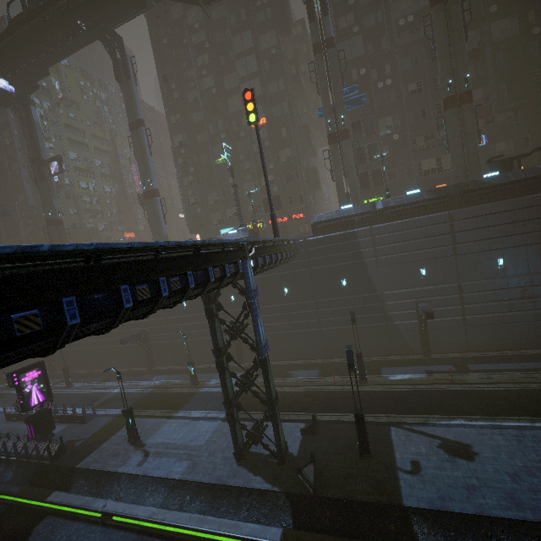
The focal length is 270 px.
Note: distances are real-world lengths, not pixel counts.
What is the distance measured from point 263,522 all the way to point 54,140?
68335 millimetres

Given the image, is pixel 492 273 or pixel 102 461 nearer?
pixel 102 461

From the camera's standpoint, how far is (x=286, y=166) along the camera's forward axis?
3672 cm

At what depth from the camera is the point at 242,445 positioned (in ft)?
51.5

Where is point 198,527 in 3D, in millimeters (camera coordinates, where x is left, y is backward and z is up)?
(3283, -12289, -11694)

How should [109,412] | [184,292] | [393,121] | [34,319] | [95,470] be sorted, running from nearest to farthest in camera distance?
[34,319]
[184,292]
[95,470]
[109,412]
[393,121]

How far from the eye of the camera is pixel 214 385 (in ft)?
83.6

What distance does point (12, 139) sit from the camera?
5000cm

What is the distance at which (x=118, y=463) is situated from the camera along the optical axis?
17031 millimetres

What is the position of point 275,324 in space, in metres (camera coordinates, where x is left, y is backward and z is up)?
(-0.48, -27.78, -5.51)

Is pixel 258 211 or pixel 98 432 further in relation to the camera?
pixel 258 211

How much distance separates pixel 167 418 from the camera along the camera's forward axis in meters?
21.3

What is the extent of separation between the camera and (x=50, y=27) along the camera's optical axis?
102ft

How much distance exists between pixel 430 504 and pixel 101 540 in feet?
50.8

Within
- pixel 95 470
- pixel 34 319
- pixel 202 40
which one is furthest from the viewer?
pixel 202 40

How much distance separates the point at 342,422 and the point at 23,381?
2357 cm

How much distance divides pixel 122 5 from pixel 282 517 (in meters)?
47.6

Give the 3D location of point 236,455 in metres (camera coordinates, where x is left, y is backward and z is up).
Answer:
(1.92, -15.19, -10.37)

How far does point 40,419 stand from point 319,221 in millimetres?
28194

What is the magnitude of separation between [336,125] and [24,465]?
3874 cm

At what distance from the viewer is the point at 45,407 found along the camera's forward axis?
82.9 feet

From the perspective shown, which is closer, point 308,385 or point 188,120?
point 308,385

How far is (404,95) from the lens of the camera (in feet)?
104
